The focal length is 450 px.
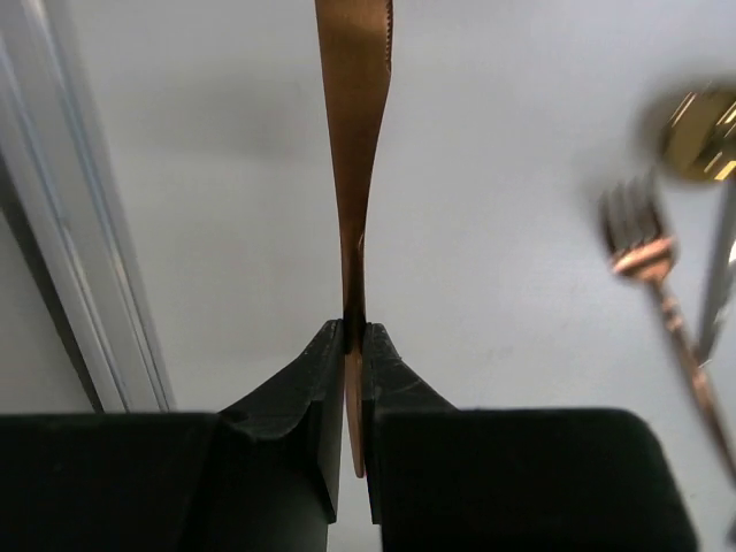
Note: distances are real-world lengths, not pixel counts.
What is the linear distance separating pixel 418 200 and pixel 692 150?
11.1cm

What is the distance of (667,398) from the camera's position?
24.0 cm

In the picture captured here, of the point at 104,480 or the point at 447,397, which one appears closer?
the point at 104,480

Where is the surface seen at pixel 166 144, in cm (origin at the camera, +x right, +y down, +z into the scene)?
(-10.0, -6.8, 21.9)

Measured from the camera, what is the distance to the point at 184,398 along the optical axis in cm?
29.6

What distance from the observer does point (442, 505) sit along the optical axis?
0.030 m

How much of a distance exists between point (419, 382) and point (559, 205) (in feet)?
0.474

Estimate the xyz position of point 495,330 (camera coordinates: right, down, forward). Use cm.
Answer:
(6.5, 2.5, 23.7)

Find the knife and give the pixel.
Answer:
[354, 138]

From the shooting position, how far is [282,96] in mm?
200

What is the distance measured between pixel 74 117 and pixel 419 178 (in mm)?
188

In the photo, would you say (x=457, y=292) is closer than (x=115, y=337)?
Yes

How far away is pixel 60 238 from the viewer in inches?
11.01

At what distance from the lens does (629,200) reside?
0.196 m

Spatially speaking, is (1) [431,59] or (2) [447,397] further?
(2) [447,397]

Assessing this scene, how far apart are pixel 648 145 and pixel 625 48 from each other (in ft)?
0.131

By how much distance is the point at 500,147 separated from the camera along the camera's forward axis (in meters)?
0.196

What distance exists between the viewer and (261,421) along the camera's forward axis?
7.0 cm
